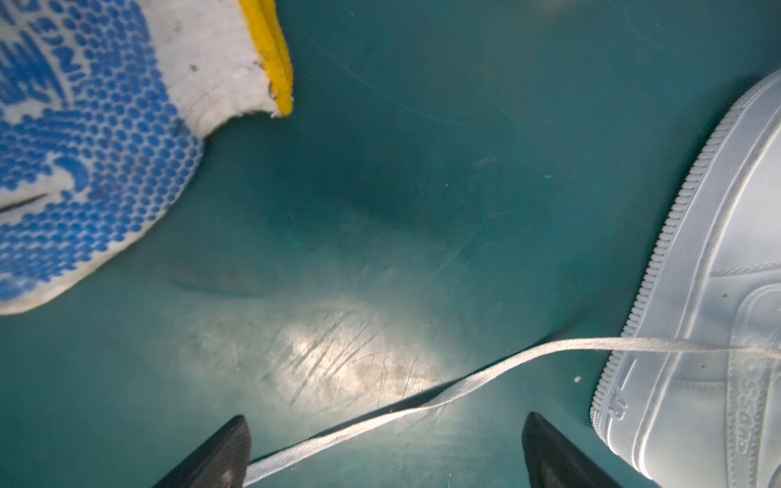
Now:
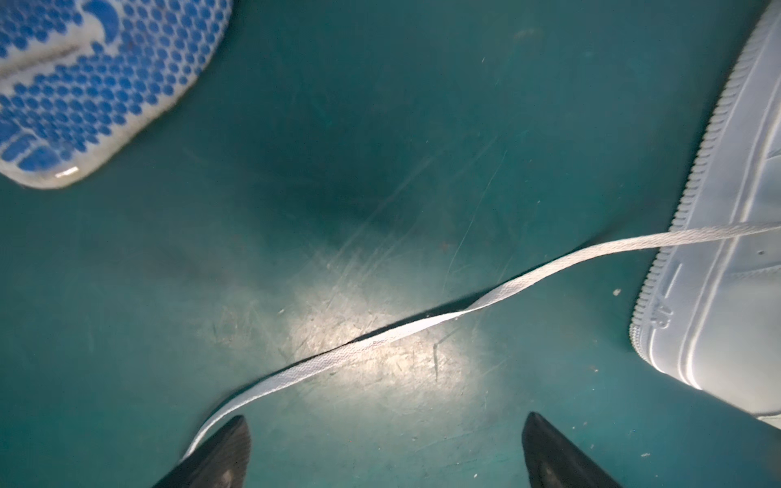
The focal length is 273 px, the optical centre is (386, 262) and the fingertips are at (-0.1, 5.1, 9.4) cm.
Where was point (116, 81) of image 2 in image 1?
[82, 227]
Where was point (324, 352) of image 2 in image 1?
[287, 446]
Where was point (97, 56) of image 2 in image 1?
[66, 203]
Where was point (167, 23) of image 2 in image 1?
[137, 175]
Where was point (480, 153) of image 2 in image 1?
[444, 263]
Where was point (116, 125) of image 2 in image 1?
[81, 262]
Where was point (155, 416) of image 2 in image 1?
out of view
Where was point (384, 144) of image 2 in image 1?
[350, 259]
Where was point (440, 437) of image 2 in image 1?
out of view
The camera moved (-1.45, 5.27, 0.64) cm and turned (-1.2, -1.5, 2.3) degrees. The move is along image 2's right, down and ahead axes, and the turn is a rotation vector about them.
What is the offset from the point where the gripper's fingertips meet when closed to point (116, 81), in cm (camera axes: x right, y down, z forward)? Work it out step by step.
In image 1: (82, 227)
Lens distortion: small
Without the rotation = (82, 227) rotated by (1.2, 1.5, -2.3) degrees = (96, 234)
Parallax in y = 234 - 81 = 153 px
Pixels from centre = 234 - 262 = -28 px
Depth = (focal length · move down - pixels from centre · move ahead) / parallax = (273 · 5.27 - (-28) · 0.64) / 153 = (1438.71 - (-17.92)) / 153 = 1456.63 / 153 = 9.5 cm
Right of the camera ≈ -9.4 cm
Down from the camera ≈ -6.0 cm
From the fingertips = (right, down, depth) - fingertips = (-9.4, -6.0, 9.5) - (-0.1, 5.1, 9.4) = (-9.3, -11.1, 0.1) cm
Would closing now pinch that exact spot? no
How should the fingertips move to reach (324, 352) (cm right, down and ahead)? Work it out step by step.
In image 1: (287, 446)
Lens distortion: small
Without the rotation = (287, 446) rotated by (1.2, 1.5, -2.3) degrees = (303, 440)
Parallax in y = 440 - 352 = 88 px
Pixels from centre = 440 - 262 = 178 px
Depth = (focal length · move down - pixels from centre · move ahead) / parallax = (273 · 5.27 - 178 · 0.64) / 88 = (1438.71 - 113.92) / 88 = 1324.79 / 88 = 15.1 cm
Right of the camera ≈ -3.4 cm
Down from the camera ≈ 4.6 cm
From the fingertips = (right, down, depth) - fingertips = (-3.4, 4.6, 15.1) - (-0.1, 5.1, 9.4) = (-3.3, -0.5, 5.7) cm
Would closing now pinch that exact spot? no
